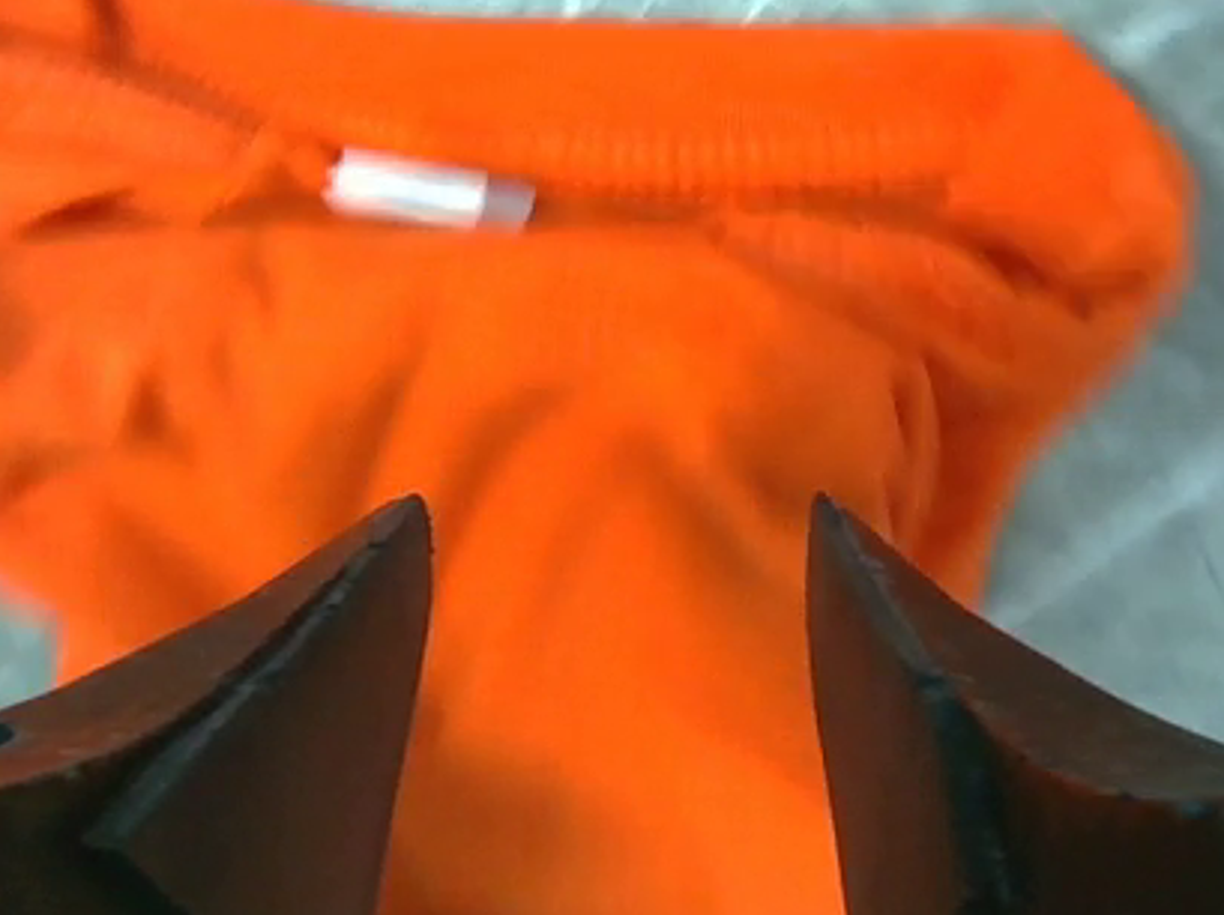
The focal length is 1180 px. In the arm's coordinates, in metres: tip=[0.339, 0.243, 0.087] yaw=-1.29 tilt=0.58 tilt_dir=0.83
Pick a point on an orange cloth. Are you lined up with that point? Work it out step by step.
Orange cloth: pixel (842, 261)
Going straight down, the gripper lands at: (707, 409)
Offset right in the picture ≈ 0.017 m
Offset up in the picture ≈ 0.023 m
Picture right, in the arm's axes = (cos(yaw), sin(yaw)) = (cos(-1.29), sin(-1.29)) = (0.277, -0.961)
Picture up, in the arm's axes = (-sin(yaw), cos(yaw)) = (0.961, 0.277)
Move = offset right * picture right + offset up * picture up = 0.017 * (0.277, -0.961) + 0.023 * (0.961, 0.277) = (0.027, -0.010) m
Goal = tip + move = (0.339, 0.243) + (0.027, -0.010) = (0.366, 0.233) m
Distance to move = sqrt(0.027^2 + (-0.010)^2) = 0.029 m
Lined up (within 0.02 m)? 0.029 >= 0.02, so no
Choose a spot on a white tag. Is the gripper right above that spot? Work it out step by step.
White tag: pixel (375, 186)
Going straight down, the gripper lands at: (707, 409)
Offset right in the picture ≈ -0.060 m
Offset up in the picture ≈ 0.031 m
Picture right, in the arm's axes = (cos(yaw), sin(yaw)) = (cos(-1.29), sin(-1.29)) = (0.277, -0.961)
Picture up, in the arm's axes = (-sin(yaw), cos(yaw)) = (0.961, 0.277)
Move = offset right * picture right + offset up * picture up = -0.060 * (0.277, -0.961) + 0.031 * (0.961, 0.277) = (0.013, 0.066) m
Goal = tip + move = (0.339, 0.243) + (0.013, 0.066) = (0.352, 0.309) m
Distance to move = sqrt(0.013^2 + 0.066^2) = 0.067 m
Lined up (within 0.02 m)? 0.067 >= 0.02, so no
